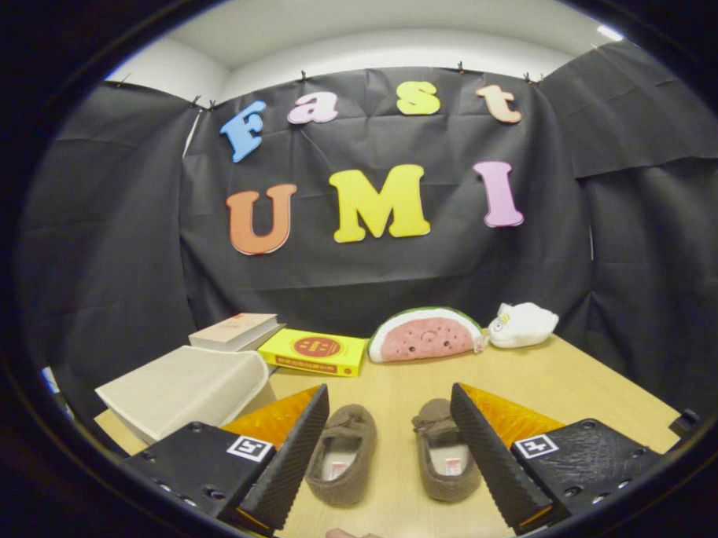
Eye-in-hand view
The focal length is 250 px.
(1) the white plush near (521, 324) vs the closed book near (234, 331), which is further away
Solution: The closed book lies farther out.
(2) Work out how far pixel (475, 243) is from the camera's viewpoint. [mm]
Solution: Its depth is about 850 mm.
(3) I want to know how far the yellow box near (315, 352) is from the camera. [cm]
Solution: Close to 59.3 cm.
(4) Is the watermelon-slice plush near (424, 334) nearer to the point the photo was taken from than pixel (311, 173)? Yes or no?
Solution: Yes
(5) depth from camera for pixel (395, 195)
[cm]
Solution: About 90.1 cm from the camera.
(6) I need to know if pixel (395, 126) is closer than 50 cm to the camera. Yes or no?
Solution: No
